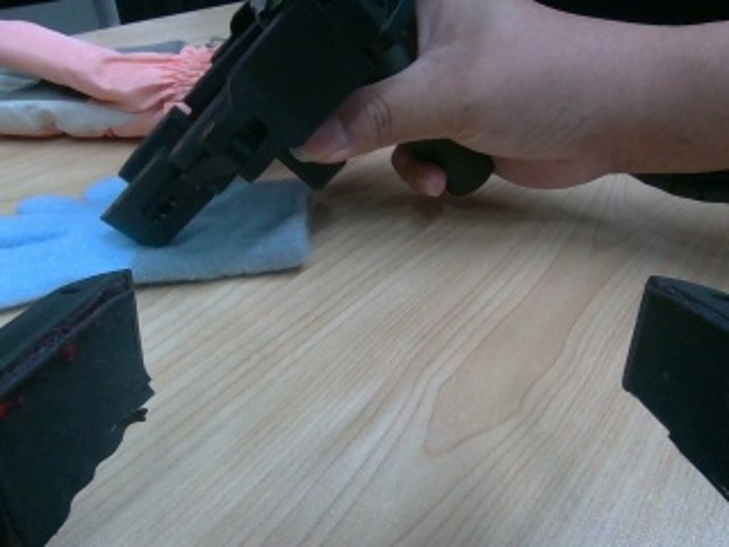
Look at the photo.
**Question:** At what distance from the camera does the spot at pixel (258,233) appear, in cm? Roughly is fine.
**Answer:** 20

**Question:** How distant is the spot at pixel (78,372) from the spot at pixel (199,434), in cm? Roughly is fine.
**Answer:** 8

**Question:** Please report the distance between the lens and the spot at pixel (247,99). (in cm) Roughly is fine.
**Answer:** 14

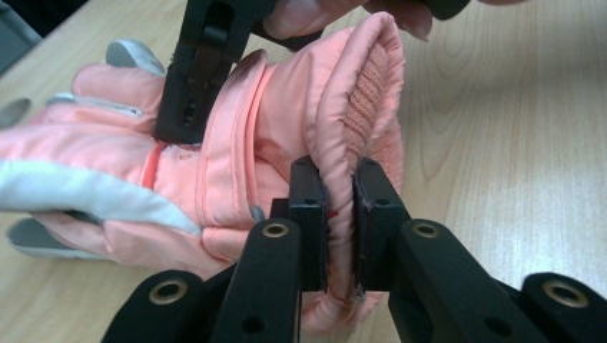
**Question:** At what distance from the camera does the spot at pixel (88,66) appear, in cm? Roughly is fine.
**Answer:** 15

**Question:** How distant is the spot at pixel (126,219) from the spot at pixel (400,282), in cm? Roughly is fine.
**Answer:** 8

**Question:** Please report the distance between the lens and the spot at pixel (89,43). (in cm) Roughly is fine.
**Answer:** 35

